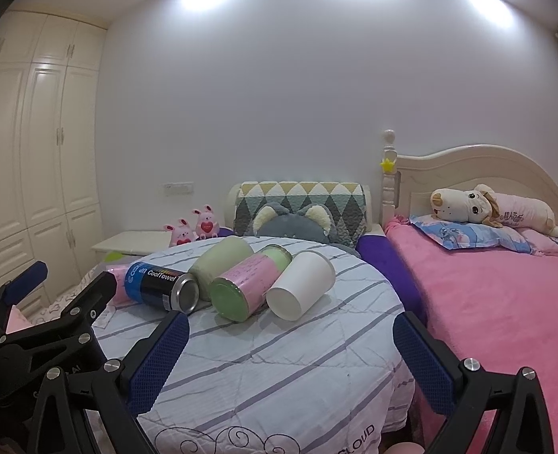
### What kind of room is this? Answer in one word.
Bedroom

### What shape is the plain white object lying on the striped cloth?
A slightly tapered cylinder

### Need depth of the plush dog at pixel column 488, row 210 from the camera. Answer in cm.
about 88.5 cm

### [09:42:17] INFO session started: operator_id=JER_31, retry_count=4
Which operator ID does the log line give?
JER_31

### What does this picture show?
A robot gripper's view of several cylindrical containers lying on a striped cloth, with a pink bed, plush toys and white cupboards around them.

